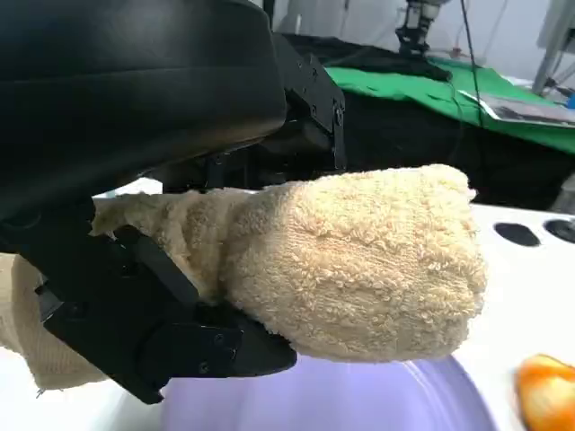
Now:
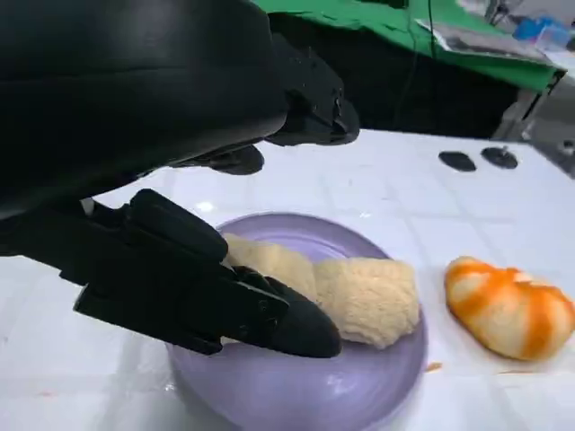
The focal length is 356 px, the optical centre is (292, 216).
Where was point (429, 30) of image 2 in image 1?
[476, 100]
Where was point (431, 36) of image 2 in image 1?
[478, 106]
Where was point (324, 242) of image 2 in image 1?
hidden
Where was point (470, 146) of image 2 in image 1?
[530, 218]
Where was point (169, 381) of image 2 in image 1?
out of view
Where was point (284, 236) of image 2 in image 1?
hidden
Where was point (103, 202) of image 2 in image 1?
hidden
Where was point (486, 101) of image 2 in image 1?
[542, 171]
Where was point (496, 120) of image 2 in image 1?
[554, 191]
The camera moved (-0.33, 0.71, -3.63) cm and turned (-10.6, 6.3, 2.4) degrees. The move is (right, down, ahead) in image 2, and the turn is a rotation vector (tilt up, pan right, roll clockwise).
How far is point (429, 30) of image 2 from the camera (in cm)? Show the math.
In image 1: (476, 100)
Lens distortion: small
Corrected for the turn = (476, 100) rotated by (10.6, -6.3, -2.4) degrees = (435, 22)
Parallax in y = 22 - 30 = -8 px, too small to triangulate
Depth by eye ≈ 78.2 cm
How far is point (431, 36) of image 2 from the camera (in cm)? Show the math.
In image 1: (478, 106)
Lens distortion: small
Corrected for the turn = (478, 106) rotated by (10.6, -6.3, -2.4) degrees = (437, 29)
Parallax in y = 29 - 36 = -7 px, too small to triangulate
Depth by eye ≈ 74.9 cm
